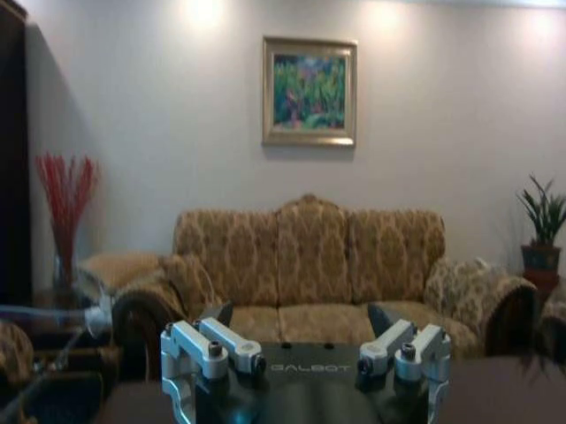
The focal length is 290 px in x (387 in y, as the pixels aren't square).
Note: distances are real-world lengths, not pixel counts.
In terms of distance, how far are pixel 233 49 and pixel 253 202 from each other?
0.930 m

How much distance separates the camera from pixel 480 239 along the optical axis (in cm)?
247.1

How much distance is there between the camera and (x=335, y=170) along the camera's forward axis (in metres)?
2.352

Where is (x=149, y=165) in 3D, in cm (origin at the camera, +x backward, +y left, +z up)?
(-220.8, 108.3, 27.7)

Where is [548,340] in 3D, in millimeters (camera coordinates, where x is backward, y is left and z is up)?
(-1453, -1331, -492)

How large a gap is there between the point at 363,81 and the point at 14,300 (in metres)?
2.899

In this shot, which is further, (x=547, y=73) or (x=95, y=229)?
(x=547, y=73)

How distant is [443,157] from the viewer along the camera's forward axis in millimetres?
2431

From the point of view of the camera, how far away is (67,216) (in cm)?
200.7

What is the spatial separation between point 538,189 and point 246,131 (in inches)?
101.31

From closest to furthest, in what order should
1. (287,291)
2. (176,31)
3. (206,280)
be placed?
(206,280) → (287,291) → (176,31)

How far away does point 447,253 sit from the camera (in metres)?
2.440

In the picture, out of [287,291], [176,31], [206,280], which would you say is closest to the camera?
[206,280]

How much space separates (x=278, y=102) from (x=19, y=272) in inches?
84.20

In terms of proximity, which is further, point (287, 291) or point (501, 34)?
point (501, 34)

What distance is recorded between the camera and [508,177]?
2490 mm

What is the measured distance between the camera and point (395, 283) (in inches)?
79.18

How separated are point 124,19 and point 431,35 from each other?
2.492 m

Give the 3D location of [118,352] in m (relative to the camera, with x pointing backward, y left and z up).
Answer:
(-1.366, 0.821, -0.505)

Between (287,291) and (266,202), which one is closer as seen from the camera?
(287,291)

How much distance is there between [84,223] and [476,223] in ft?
10.509

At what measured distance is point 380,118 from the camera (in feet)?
7.810

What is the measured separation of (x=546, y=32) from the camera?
250.5 cm
